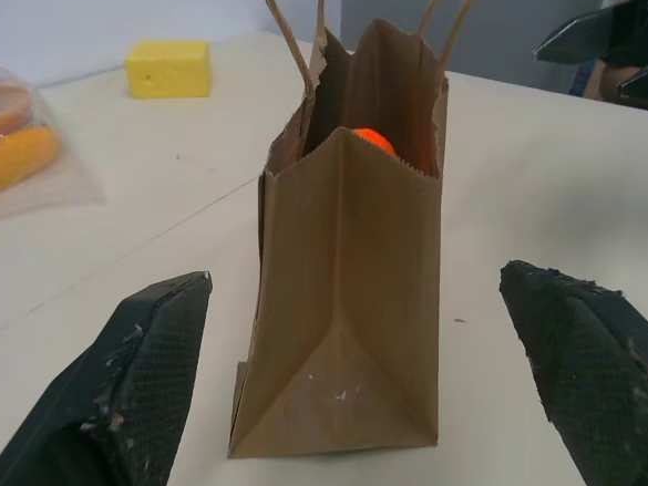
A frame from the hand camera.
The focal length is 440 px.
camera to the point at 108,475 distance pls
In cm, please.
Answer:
Approximately 6.0 centimetres.
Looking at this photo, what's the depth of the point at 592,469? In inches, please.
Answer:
That's 2.7 inches.
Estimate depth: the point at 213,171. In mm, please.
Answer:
Looks like 423 millimetres.
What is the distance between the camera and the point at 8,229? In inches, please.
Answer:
Maybe 13.5 inches.
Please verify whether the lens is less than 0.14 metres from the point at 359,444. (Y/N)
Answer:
N.
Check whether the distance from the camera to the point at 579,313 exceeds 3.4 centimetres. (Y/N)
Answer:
Y.
